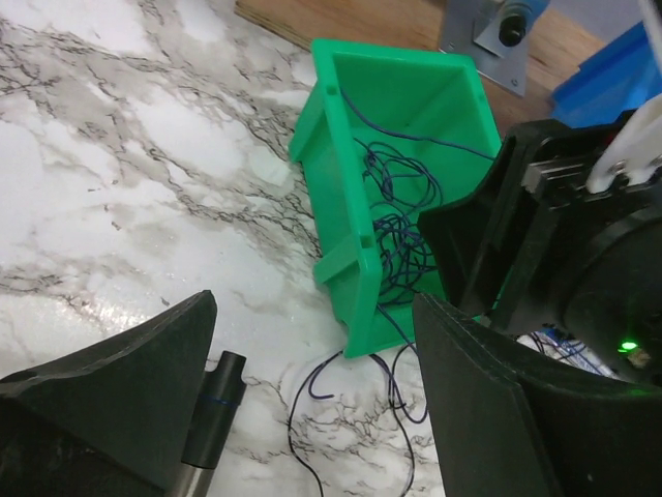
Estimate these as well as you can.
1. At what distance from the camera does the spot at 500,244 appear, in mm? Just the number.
167
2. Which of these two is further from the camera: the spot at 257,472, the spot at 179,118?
spot at 179,118
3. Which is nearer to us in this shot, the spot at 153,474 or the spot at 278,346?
spot at 153,474
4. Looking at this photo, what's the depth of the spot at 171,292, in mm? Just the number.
239
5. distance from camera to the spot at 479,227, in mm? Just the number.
198
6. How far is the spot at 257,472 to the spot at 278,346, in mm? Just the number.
71
